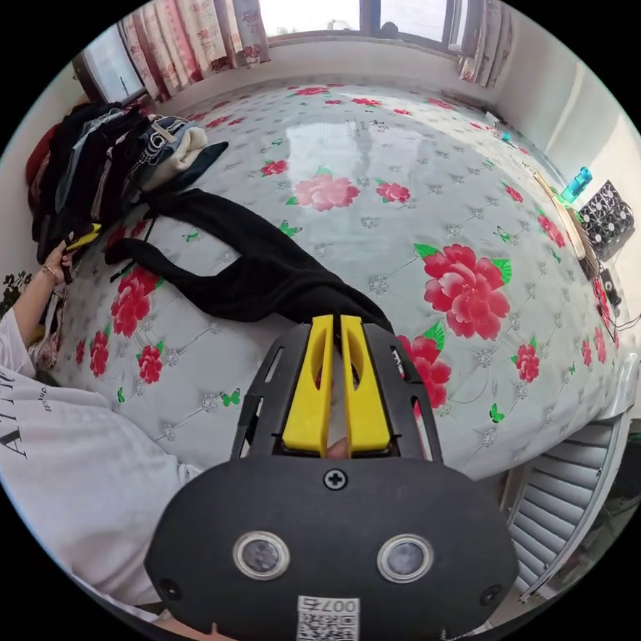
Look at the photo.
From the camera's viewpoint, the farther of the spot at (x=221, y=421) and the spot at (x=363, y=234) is the spot at (x=363, y=234).
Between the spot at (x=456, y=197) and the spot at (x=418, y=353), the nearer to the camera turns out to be the spot at (x=418, y=353).
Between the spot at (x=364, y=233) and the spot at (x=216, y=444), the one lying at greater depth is the spot at (x=364, y=233).
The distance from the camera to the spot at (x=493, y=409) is 273 millimeters.
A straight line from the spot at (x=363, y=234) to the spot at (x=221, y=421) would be 452 millimeters long.
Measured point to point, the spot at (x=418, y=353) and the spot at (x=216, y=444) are 393 millimeters apart.
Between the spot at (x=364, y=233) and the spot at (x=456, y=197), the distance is 325 millimeters.
